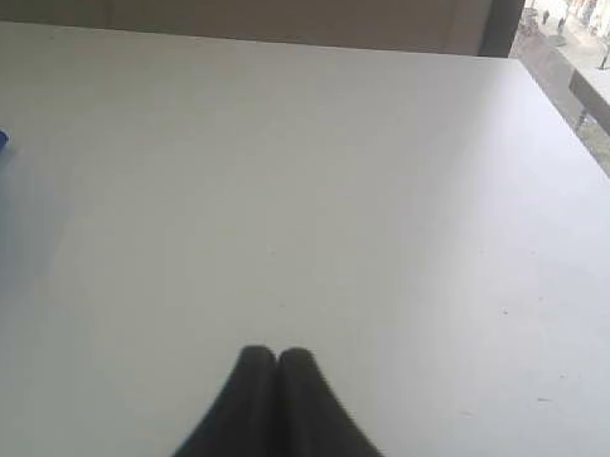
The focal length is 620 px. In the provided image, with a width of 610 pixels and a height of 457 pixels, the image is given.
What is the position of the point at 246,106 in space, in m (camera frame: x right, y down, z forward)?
(-0.054, -0.113, 0.572)

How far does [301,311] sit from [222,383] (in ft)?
0.228

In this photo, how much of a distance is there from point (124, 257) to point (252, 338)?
10.4 cm

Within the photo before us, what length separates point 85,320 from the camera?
1.112 feet

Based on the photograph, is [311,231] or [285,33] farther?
[285,33]

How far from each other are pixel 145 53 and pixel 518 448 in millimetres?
522

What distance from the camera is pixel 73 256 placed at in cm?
38.1

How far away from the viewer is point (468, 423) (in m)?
0.313

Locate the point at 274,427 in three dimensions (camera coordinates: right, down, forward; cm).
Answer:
(-0.5, 3.0, 9.3)

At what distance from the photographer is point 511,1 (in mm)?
1162

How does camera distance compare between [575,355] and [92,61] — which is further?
[92,61]

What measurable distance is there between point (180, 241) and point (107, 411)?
135 mm

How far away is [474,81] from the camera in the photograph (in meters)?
0.672

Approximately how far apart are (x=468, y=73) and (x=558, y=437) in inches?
18.27

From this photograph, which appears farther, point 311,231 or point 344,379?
point 311,231

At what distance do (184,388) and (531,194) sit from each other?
0.320 m

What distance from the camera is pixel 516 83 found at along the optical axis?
0.677 metres

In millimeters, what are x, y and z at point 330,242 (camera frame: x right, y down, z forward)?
(17, 9, 419)

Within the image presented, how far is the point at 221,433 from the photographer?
84mm

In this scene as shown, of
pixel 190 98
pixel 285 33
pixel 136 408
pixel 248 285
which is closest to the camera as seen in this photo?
pixel 136 408

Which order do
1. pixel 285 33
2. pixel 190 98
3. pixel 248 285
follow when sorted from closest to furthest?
1. pixel 248 285
2. pixel 190 98
3. pixel 285 33

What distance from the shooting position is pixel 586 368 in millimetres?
353

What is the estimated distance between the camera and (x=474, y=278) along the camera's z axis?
1.329 feet
